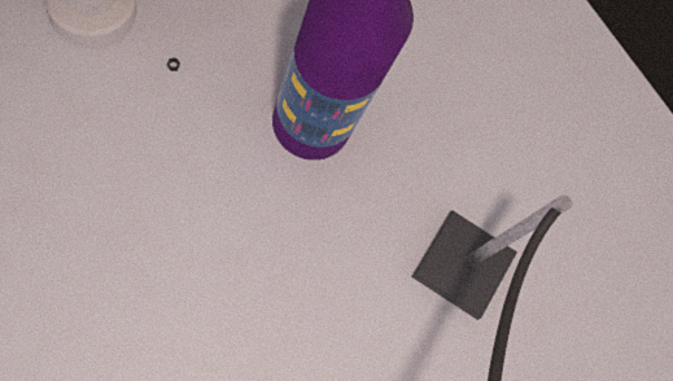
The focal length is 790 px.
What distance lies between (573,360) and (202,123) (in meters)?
0.47

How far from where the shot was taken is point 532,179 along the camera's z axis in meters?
0.91

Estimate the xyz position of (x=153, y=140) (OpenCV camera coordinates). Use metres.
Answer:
(-0.194, -0.053, 0.828)

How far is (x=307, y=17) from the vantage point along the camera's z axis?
65.2 cm

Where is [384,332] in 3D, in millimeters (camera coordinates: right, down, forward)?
(49, 146, 815)

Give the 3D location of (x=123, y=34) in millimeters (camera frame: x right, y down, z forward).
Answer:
(-231, -170, 849)

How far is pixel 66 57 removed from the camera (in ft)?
2.75

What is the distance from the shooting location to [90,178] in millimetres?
801

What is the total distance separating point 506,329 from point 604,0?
1.40 metres

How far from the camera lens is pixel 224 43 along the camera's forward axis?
881 millimetres

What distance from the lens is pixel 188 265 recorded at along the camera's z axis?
2.606ft

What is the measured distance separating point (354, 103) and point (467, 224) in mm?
214

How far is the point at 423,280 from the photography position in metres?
0.83

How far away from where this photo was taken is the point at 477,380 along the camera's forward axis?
82.0cm

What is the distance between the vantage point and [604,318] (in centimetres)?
87.1

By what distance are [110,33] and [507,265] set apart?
48.6 cm
